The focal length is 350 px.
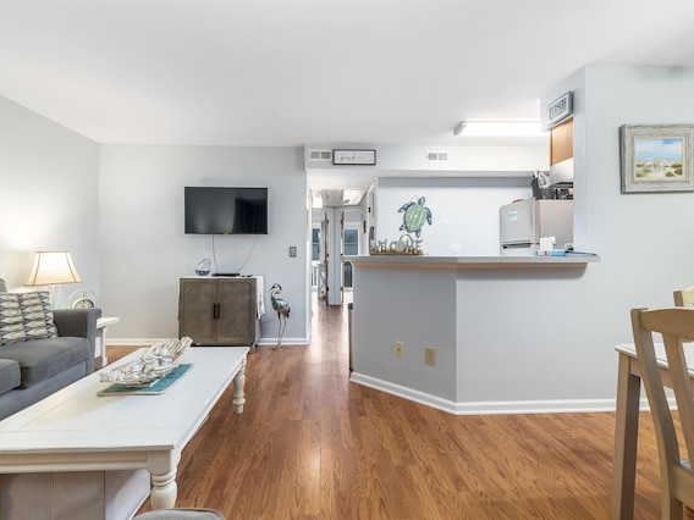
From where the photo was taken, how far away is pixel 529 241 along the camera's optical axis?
3885 mm

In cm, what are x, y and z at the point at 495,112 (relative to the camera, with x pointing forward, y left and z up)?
(342, -145, 144)

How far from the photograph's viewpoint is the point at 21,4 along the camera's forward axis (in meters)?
1.87

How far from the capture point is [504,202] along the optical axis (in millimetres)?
4825

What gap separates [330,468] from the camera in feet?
5.82

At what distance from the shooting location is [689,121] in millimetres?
2618

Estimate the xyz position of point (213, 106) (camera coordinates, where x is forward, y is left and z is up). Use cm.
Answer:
(319, 124, 142)

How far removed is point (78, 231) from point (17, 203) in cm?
83

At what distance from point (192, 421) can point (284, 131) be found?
3.24 m

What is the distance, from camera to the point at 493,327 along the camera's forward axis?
245cm

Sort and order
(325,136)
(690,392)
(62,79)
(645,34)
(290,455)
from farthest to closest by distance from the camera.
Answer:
1. (325,136)
2. (62,79)
3. (645,34)
4. (290,455)
5. (690,392)

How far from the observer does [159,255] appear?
14.2ft

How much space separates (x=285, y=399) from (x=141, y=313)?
272 cm

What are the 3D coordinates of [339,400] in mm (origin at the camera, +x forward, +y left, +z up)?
(2616, 61, -1065)

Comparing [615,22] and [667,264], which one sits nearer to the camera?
[615,22]

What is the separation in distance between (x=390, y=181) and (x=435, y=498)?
3.92 meters

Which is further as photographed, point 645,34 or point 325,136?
point 325,136

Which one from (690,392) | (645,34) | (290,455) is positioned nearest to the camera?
(690,392)

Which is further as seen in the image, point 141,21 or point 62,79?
point 62,79

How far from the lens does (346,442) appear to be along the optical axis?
2.02 m

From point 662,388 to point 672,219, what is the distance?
221 cm

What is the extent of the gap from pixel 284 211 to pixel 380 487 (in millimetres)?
3441

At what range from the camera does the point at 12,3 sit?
1854 mm
